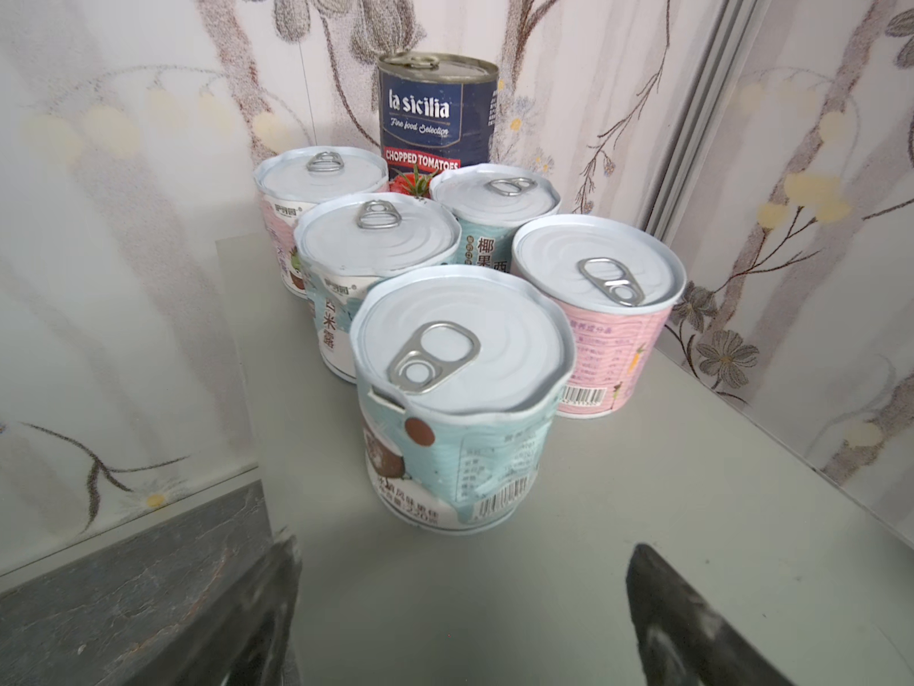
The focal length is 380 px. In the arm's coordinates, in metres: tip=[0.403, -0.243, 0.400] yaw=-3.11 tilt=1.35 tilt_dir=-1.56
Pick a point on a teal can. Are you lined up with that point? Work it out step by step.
Teal can: pixel (462, 344)
Where the gripper would land if lowered straight down: (451, 620)
Error right in the picture ≈ 0.001 m
Error up in the picture ≈ 0.056 m
Picture right, in the arm's axes = (cos(yaw), sin(yaw)) = (cos(-3.11), sin(-3.11)) = (-1.000, -0.032)
Picture up, in the arm's axes = (-sin(yaw), cos(yaw)) = (0.032, -1.000)
Move = error right * picture right + error up * picture up = 0.001 * (-1.000, -0.032) + 0.056 * (0.032, -1.000) = (0.001, -0.056) m
Target = tip + move = (0.403, -0.243) + (0.001, -0.056) = (0.404, -0.299) m
Length of the move = sqrt(0.001^2 + (-0.056)^2) = 0.056 m
Lined up (within 0.02 m)? 0.056 >= 0.02, so no
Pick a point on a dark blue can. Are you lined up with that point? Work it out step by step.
Dark blue can: pixel (436, 87)
Where the gripper would land if lowered straight down: (451, 620)
Error right in the picture ≈ -0.015 m
Error up in the picture ≈ 0.207 m
Picture right, in the arm's axes = (cos(yaw), sin(yaw)) = (cos(-3.11), sin(-3.11)) = (-1.000, -0.032)
Picture up, in the arm's axes = (-sin(yaw), cos(yaw)) = (0.032, -1.000)
Move = error right * picture right + error up * picture up = -0.015 * (-1.000, -0.032) + 0.207 * (0.032, -1.000) = (0.022, -0.207) m
Target = tip + move = (0.403, -0.243) + (0.022, -0.207) = (0.425, -0.450) m
Length of the move = sqrt(0.022^2 + (-0.207)^2) = 0.208 m
Lined up (within 0.02 m)? 0.208 >= 0.02, so no
